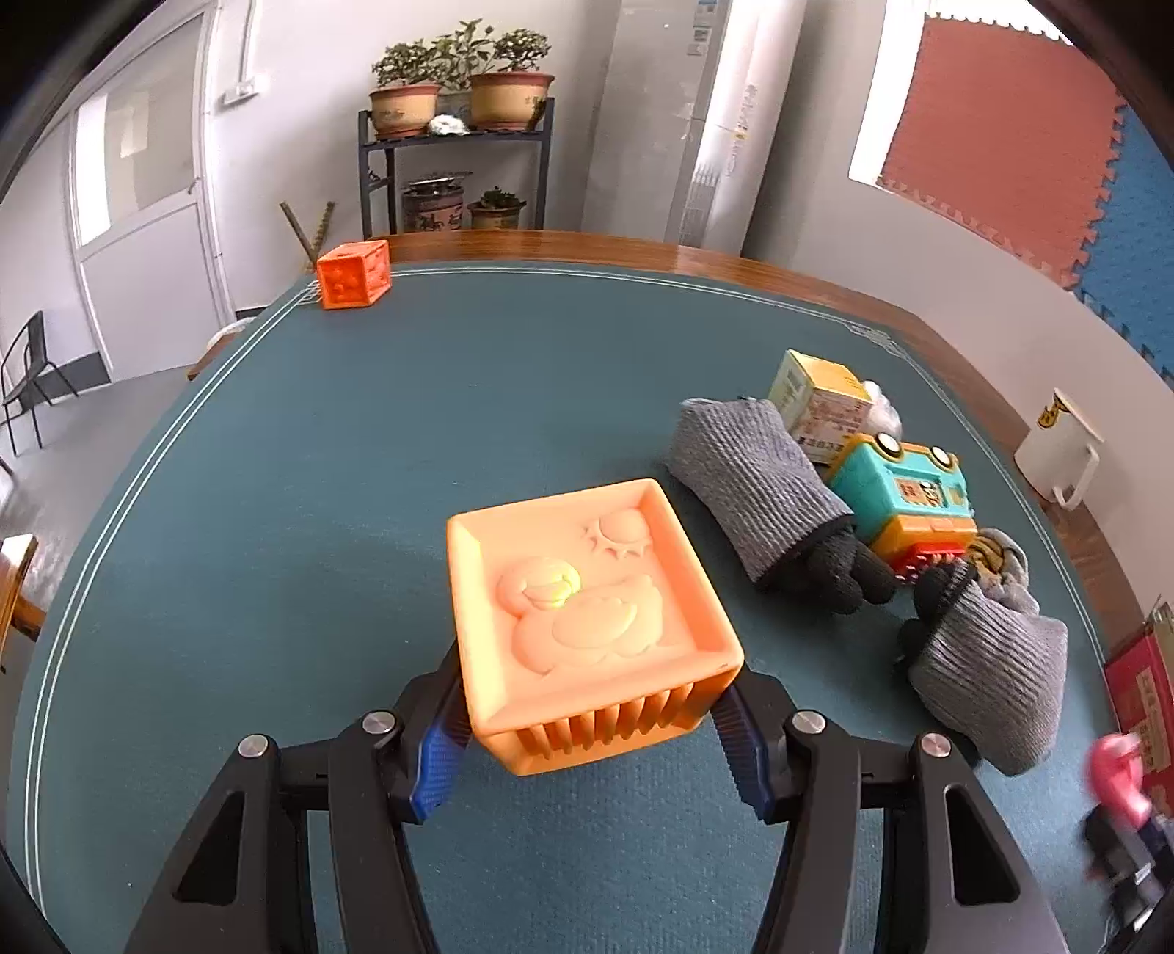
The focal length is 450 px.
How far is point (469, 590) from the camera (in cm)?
9.5
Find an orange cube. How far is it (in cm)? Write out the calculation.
Location: (596, 641)
Edge pixels: (459, 651), (717, 599)
Apparent size = sqrt((717 - 459)^2 + (651 - 599)^2) = 263 px
Real size: about 5.5 cm
Distance = focal length * real size / apparent size = 450 * 5.5 / 263 = 9.4 cm
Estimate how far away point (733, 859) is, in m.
0.11
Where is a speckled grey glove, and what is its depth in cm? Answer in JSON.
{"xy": [731, 452], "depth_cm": 18.5}
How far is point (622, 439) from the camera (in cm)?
24.9
